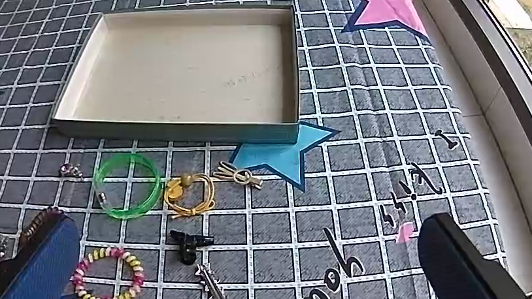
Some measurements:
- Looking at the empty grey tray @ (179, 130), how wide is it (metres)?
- 0.304 m
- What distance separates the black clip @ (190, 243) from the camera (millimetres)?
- 363 mm
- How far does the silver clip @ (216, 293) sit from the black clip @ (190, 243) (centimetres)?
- 5.5 cm
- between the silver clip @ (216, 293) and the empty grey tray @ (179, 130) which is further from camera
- the empty grey tray
